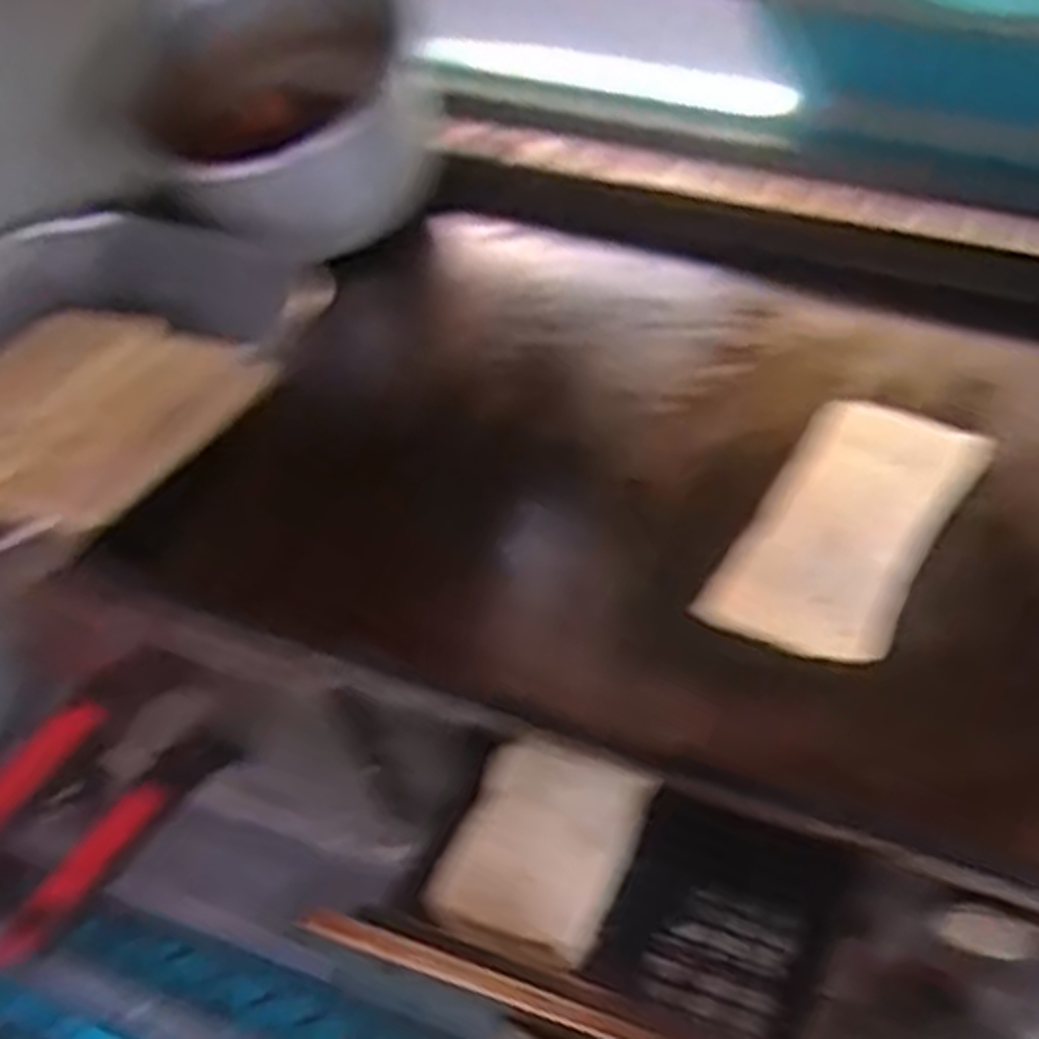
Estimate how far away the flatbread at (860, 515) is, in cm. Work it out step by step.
Endpoints: (911, 413), (783, 653)
Real size: about 17.3 cm
Size in the image = sqrt((911 - 783)^2 + (653 - 413)^2) = 272 px
Focal length: about 1190 px
Distance from the camera = focal length * real size / size in the image = 1190 * 17.3 / 272 = 75.7 cm
